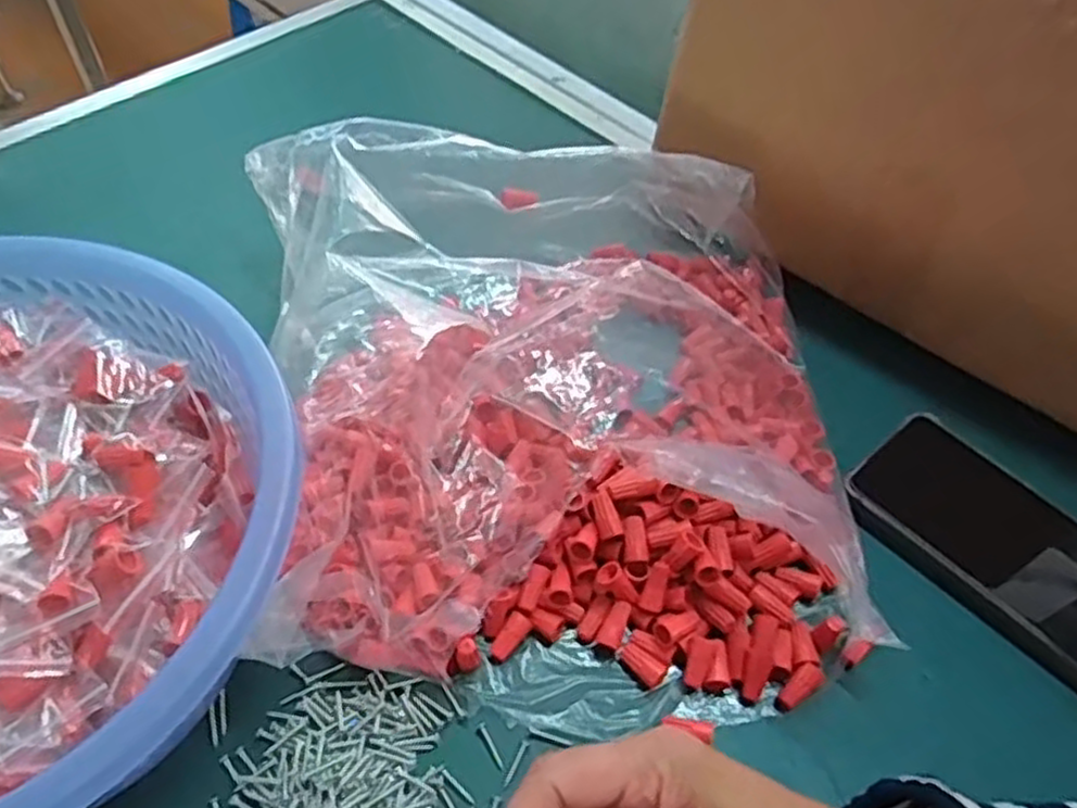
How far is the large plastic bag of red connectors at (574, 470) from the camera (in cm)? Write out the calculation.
Edges: (255, 635), (898, 639)
Real size ~ 33.1 cm
Size in the image = sqrt((898 - 255)**2 + (639 - 635)**2) = 643 px
Focal length ~ 790 px
Distance from the camera = focal length * real size / size in the image = 790 * 33.1 / 643 = 40.7 cm
